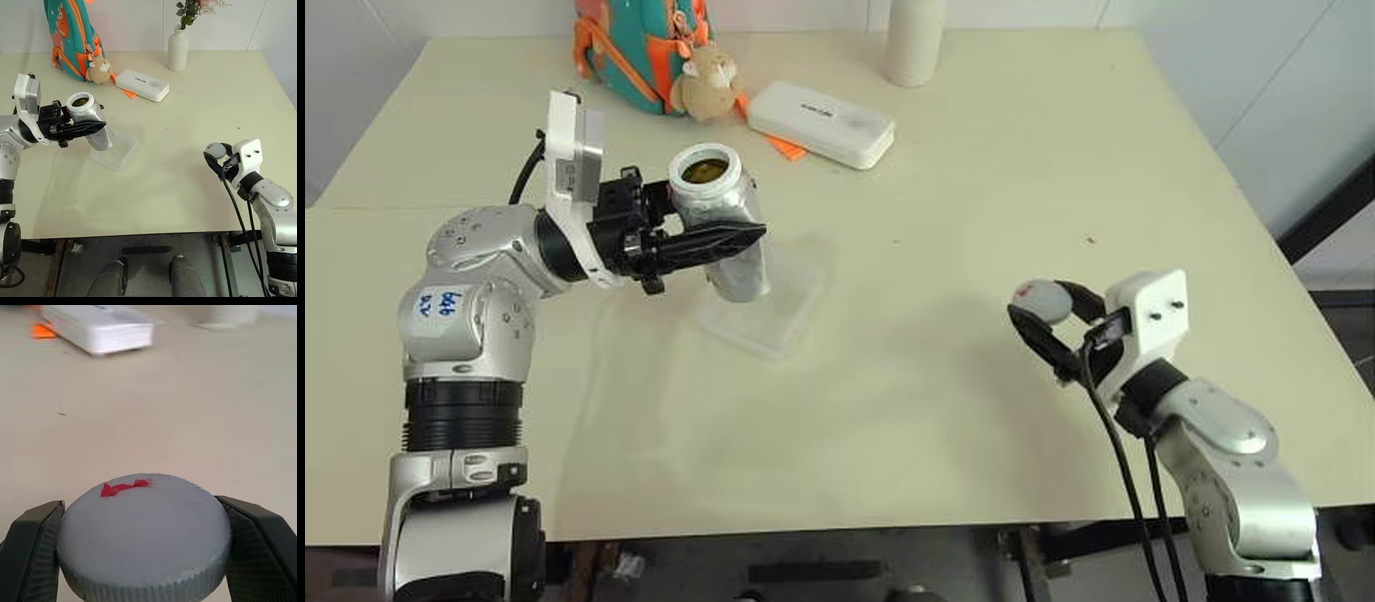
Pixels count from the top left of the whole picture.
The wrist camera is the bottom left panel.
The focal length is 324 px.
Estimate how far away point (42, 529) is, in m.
0.08
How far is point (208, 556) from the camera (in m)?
0.07
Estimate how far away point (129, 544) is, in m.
0.08
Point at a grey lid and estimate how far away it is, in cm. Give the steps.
Position in the image: (142, 538)
Edges: (58, 544), (230, 544)
Apparent size = 230 - 58 = 172 px
Actual size ≈ 4.3 cm
Depth = focal length * actual size / apparent size = 324 * 4.3 / 172 = 8.1 cm
